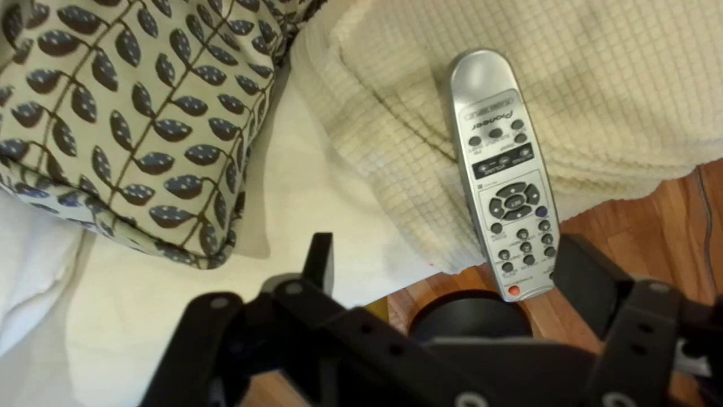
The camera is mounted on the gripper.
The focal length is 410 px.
Relative to the camera, the whole remote at (503,169) sits at a depth of 239 mm.
Relative to the camera, the surface at (186,103) sits at a depth of 233 mm.
The surface at (467,29) is at a depth of 251 mm.
In the real scene, the surface at (482,78) and the whole remote at (503,169) are separated by 53 mm, point to point.
As far as I can tell, the surface at (639,42) is 230 mm from the camera.
The z-distance from the camera to the surface at (3,133) is 214 mm.
The surface at (639,42) and the surface at (467,29) are 94 mm apart.
Relative to the camera, the surface at (538,133) sits at a depth of 248 mm.
